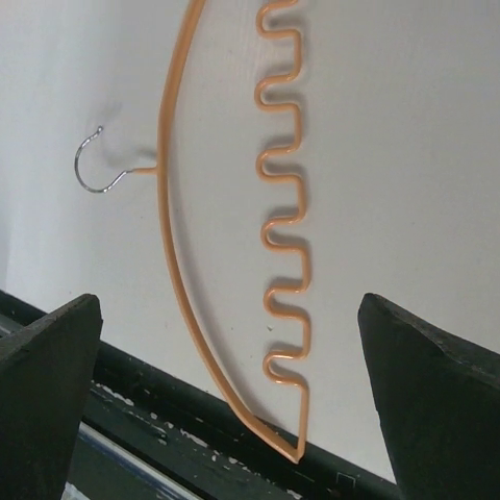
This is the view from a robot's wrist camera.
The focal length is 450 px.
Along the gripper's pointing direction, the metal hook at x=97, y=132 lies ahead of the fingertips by 23.3 centimeters.
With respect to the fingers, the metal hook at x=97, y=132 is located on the left.
